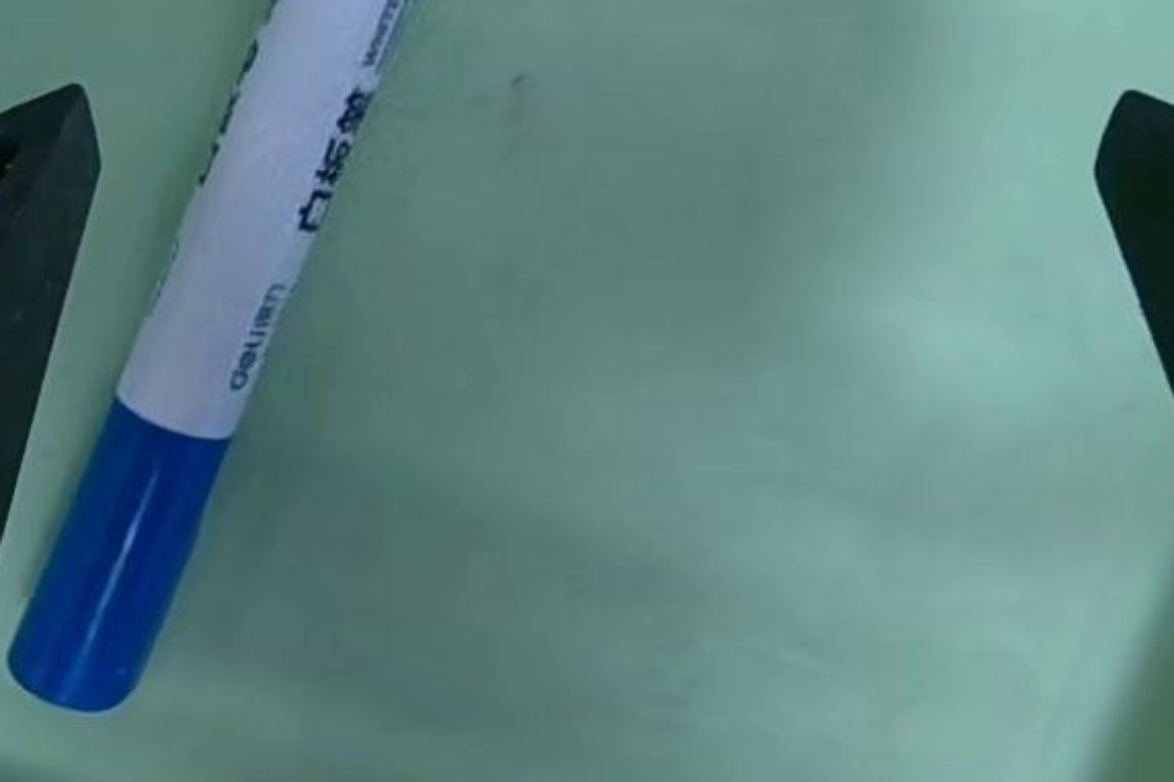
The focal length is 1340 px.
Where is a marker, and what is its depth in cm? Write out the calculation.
Pixel: (306, 105)
Endpoints: (227, 120), (341, 165)
Size in pixels = √((341 - 227)² + (165 - 120)²) = 123 px
Actual size ≈ 1.5 cm
Distance = focal length × actual size / size in pixels = 1340 × 1.5 / 123 = 16.3 cm
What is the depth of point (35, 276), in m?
0.113
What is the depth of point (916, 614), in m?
0.182
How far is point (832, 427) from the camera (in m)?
0.181
